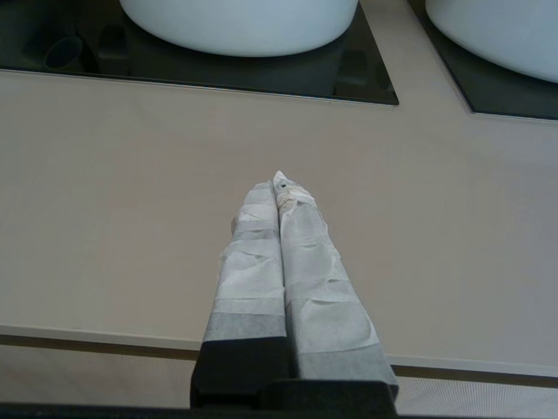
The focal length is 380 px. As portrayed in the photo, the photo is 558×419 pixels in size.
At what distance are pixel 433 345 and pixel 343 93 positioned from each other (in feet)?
0.880

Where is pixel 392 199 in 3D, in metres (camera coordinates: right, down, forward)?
(0.092, -0.008, 0.319)

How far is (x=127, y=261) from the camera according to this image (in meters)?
0.250

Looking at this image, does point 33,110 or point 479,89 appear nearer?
point 33,110

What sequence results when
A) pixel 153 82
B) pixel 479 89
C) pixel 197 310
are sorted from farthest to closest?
pixel 479 89 → pixel 153 82 → pixel 197 310

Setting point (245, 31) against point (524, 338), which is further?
point (245, 31)

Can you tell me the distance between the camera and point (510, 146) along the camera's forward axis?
1.258 ft

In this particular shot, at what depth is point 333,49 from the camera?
0.466 m

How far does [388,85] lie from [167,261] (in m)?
0.315

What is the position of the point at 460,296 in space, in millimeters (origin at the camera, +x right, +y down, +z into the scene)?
(124, 60, 268)

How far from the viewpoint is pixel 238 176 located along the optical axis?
0.313 meters

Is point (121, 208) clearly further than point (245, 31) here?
No

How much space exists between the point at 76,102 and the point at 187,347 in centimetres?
26.8

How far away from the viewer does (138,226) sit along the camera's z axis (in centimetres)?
26.9

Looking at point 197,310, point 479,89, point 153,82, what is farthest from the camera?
point 479,89

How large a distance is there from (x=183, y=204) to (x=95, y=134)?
0.117 metres

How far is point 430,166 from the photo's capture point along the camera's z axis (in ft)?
1.150

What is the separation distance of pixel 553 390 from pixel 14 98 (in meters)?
0.486

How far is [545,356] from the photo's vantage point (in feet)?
0.816

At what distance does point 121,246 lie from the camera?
0.257 m

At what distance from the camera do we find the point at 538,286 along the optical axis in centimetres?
28.2

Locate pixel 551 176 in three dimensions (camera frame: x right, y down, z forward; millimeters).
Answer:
(247, -30, 362)
